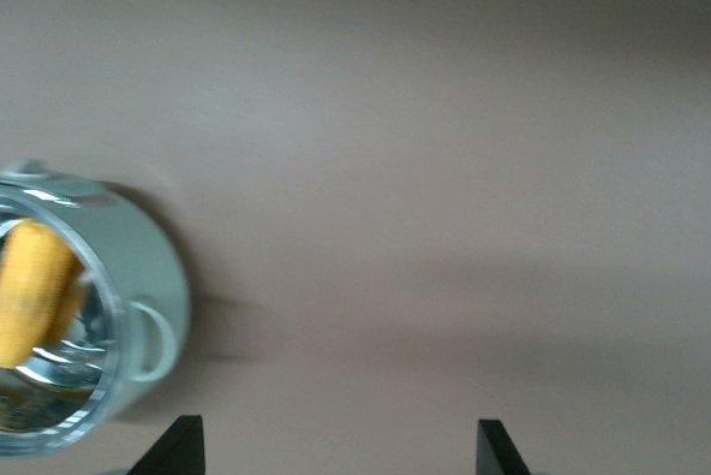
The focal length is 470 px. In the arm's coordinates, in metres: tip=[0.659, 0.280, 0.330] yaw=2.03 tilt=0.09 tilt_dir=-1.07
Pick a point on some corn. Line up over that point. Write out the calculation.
Corn: at (37, 263)
Where the gripper would land: (390, 279)
Error right in the image ≈ -0.304 m
Error up in the image ≈ 0.032 m
Image right, in the arm's axes = (cos(yaw), sin(yaw)) = (cos(2.03), sin(2.03)) = (-0.443, 0.896)
Image up, in the arm's axes = (-sin(yaw), cos(yaw)) = (-0.896, -0.443)
Move = error right × image right + error up × image up = -0.304 × (-0.443, 0.896) + 0.032 × (-0.896, -0.443) = (0.106, -0.287) m
Target = tip + move = (0.659, 0.280) + (0.106, -0.287) = (0.765, -0.007) m
Length of the move = √(0.106² + (-0.287)²) = 0.306 m
Lined up before moving (within 0.02 m)? 0.306 ≥ 0.02, so no
